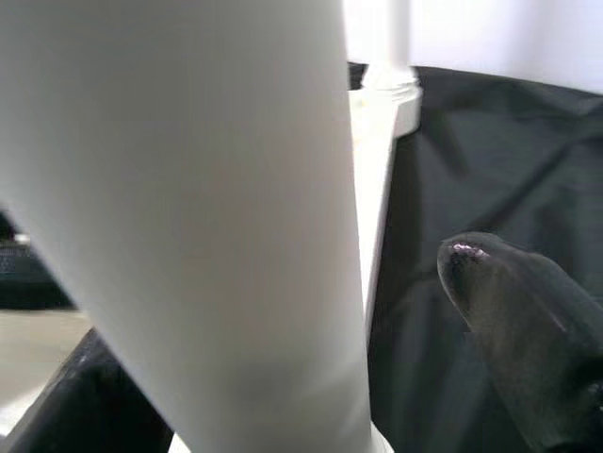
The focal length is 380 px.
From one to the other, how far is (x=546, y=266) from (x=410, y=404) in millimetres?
144

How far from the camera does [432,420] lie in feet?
0.597

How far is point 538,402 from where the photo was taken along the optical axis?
2.61 inches

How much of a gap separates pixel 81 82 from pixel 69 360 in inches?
1.99

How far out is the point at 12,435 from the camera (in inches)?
2.14

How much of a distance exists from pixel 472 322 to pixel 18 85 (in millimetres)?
92

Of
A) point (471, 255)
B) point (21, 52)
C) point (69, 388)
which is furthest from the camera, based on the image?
point (471, 255)

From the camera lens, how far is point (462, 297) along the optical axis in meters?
0.091

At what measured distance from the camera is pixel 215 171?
1.52 inches

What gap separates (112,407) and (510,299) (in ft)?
0.241

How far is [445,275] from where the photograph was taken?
0.098 metres

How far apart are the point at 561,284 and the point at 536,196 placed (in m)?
0.308

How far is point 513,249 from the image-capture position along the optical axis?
0.079 metres

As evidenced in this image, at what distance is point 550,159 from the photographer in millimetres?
361

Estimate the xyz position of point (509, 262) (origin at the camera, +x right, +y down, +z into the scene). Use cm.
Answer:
(4.1, 0.8, 7.4)

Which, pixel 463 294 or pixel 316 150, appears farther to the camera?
pixel 463 294

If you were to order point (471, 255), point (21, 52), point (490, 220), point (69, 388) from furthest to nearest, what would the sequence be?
point (490, 220), point (471, 255), point (69, 388), point (21, 52)

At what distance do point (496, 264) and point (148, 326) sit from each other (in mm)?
66

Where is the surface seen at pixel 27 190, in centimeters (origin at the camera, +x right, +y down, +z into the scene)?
(-2.6, -0.3, 3.6)

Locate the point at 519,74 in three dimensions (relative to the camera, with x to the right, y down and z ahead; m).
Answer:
(0.235, -0.159, 0.407)

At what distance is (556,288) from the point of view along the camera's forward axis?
0.216 feet

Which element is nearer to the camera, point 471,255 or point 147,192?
point 147,192

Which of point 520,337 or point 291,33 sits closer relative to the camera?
point 291,33
